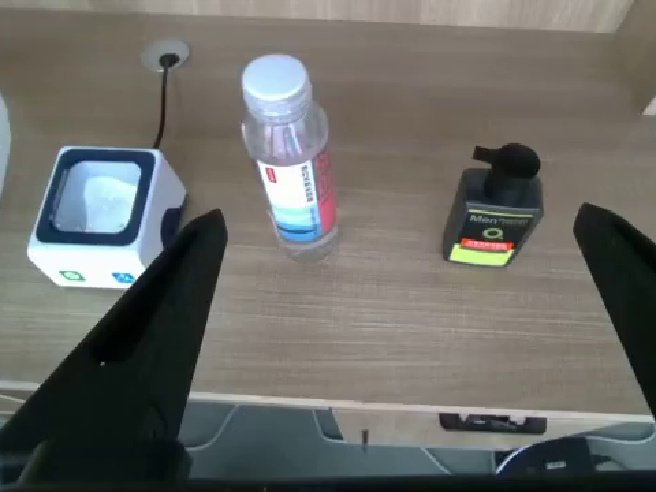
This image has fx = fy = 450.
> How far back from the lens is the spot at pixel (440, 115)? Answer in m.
approx. 0.520 meters
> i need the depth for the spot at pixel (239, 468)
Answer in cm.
approx. 103.4 centimeters
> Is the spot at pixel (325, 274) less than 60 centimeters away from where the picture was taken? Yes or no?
yes
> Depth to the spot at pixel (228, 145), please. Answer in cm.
approx. 51.5 centimeters
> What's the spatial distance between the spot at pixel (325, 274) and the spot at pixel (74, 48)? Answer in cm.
approx. 47.4 centimeters
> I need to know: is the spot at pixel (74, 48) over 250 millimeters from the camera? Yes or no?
yes
